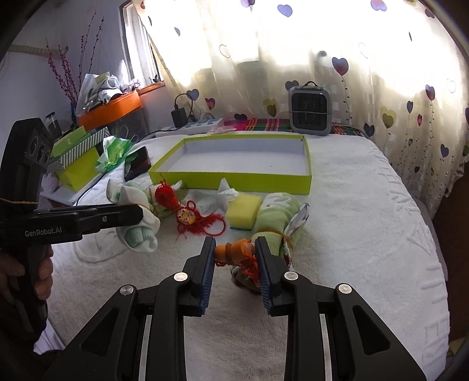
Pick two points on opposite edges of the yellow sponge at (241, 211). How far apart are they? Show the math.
Real size ≈ 4.4 cm
Edges: (236, 228), (248, 194)
Size in the image = √((248 − 236)² + (228 − 194)²) = 36 px
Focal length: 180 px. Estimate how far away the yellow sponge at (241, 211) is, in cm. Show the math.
Distance from the camera = focal length × real size / size in the image = 180 × 4.4 / 36 = 22.0 cm
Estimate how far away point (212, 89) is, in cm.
57.0
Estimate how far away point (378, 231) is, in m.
0.172
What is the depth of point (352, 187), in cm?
24.3
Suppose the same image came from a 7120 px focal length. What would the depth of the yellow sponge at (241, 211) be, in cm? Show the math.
Distance from the camera = focal length × real size / size in the image = 7120 × 4.4 / 36 = 870.2 cm
